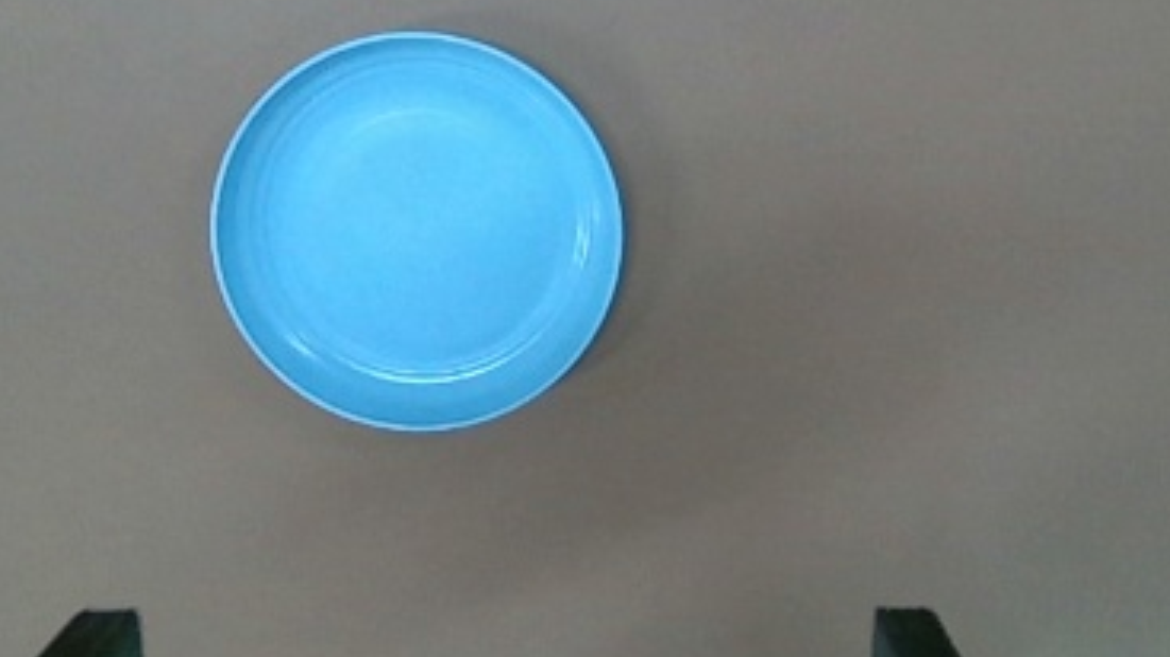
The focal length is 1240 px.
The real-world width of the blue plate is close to 20 cm.
